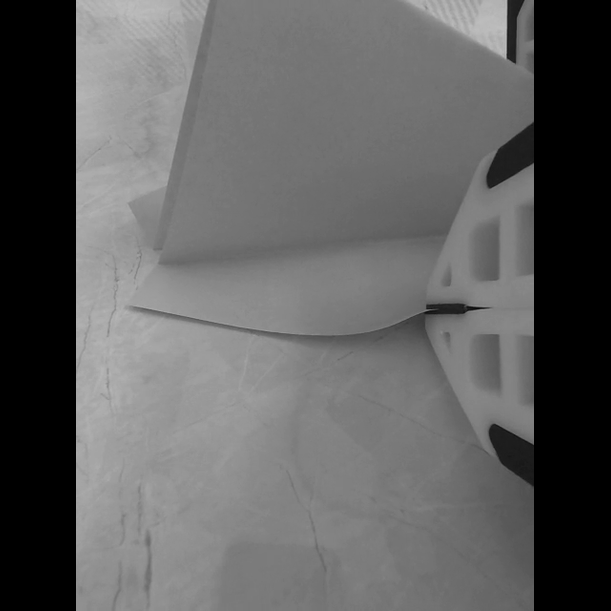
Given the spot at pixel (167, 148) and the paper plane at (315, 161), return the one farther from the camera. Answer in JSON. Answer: {"result": "spot at pixel (167, 148)"}
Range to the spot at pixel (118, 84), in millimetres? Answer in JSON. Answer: {"result_mm": 187}
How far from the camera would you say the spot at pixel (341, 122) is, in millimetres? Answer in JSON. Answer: {"result_mm": 101}
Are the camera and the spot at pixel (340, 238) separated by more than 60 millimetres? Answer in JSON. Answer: {"result": true}
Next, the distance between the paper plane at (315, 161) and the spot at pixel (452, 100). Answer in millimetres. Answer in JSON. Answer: {"result_mm": 45}
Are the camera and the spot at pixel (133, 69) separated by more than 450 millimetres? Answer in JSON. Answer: {"result": false}
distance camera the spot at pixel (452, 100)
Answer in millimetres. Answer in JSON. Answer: {"result_mm": 108}
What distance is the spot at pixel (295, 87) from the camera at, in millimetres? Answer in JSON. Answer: {"result_mm": 97}
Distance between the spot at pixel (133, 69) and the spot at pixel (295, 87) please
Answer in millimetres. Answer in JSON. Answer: {"result_mm": 157}
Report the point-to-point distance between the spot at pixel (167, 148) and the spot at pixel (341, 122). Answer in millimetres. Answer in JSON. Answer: {"result_mm": 79}
